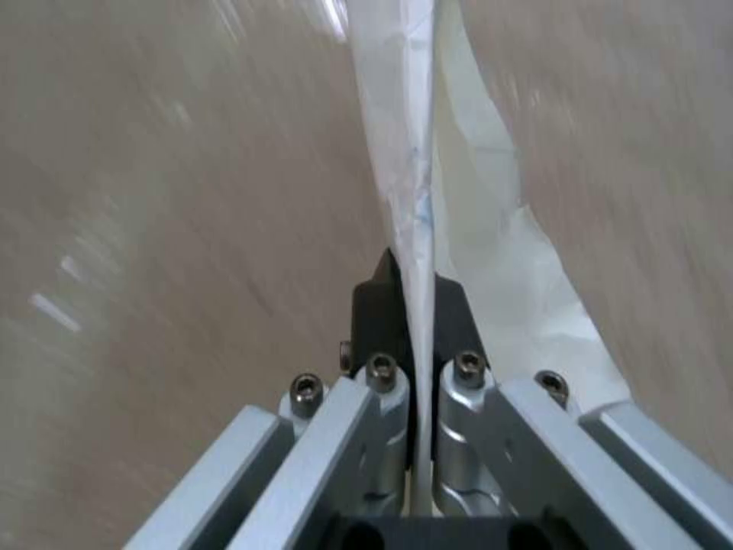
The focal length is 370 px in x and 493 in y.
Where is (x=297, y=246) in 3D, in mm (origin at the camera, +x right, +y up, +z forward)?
(-63, 21, 347)

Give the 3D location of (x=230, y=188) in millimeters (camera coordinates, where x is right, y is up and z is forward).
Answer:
(-127, 62, 351)

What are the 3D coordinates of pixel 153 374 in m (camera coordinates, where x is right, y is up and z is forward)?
(-0.153, -0.053, 0.269)

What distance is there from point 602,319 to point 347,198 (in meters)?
0.292

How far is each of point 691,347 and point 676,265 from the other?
0.098 meters

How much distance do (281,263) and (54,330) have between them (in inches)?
6.49

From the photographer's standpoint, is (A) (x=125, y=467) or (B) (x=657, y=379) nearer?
(A) (x=125, y=467)

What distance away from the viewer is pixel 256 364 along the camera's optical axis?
0.951 feet

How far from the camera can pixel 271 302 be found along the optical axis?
316 millimetres

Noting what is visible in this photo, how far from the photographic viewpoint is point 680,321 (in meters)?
0.436

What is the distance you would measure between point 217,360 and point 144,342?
0.052 m

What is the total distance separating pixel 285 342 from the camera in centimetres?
30.4

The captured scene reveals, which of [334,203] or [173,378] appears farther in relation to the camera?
[334,203]

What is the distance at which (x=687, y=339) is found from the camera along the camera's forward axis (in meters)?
0.425

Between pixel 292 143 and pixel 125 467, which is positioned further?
pixel 292 143

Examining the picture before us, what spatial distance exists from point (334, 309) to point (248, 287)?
0.243 ft

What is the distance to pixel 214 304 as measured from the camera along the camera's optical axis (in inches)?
11.91

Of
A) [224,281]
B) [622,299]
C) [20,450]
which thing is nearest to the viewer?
[20,450]

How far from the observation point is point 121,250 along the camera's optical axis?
0.302m

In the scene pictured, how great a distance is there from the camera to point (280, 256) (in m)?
0.337

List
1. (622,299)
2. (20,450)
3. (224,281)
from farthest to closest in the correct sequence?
(622,299), (224,281), (20,450)

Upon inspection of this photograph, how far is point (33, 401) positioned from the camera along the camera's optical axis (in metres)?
0.244

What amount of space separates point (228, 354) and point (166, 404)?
4.8 cm
